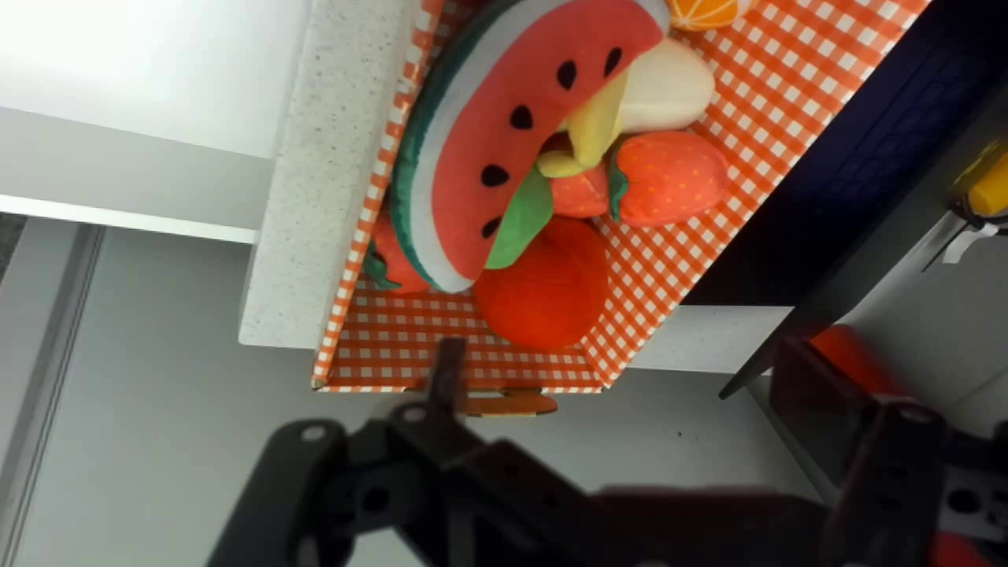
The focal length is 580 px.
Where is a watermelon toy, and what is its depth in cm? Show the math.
Pixel: (537, 53)
Opposite edges: (438, 58), (544, 140)
Span in the image = sqrt((544 - 438)^2 + (140 - 58)^2) = 134 px
True span ≈ 4.7 cm
Depth = focal length * true span / span in the image = 580 * 4.7 / 134 = 20.3 cm
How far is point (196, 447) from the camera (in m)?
0.40
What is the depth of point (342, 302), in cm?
24.7
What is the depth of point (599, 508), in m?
0.08
